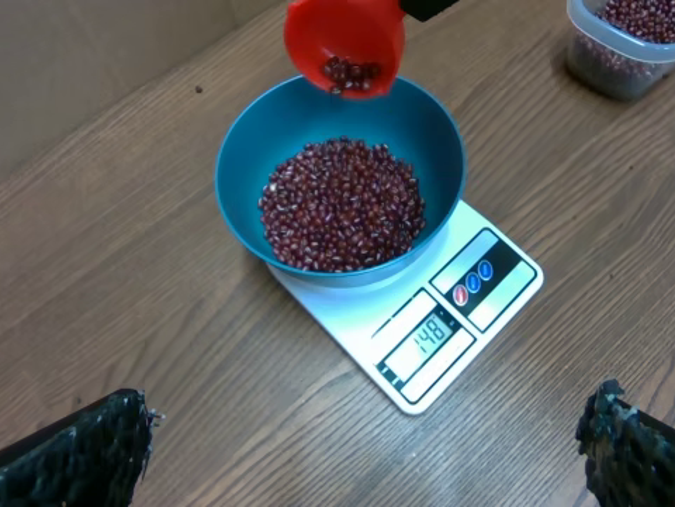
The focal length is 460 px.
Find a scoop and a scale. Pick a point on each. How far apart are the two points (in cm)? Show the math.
Scoop: at (346, 28), depth ≈ 23.3 cm
Scale: at (415, 323), depth ≈ 33.6 cm
Offset in the image plane ≈ 17.2 cm
Depth offset = 33.6 - 23.3 = 10.3 cm
Distance = sqrt(offset in the image plane^2 + depth offset^2) = sqrt(17.2^2 + 10.3^2) = 20.0 cm
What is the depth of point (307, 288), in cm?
34.8
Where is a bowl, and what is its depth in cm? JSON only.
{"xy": [296, 114], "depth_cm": 35.4}
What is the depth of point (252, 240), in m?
0.310
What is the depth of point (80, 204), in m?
0.425
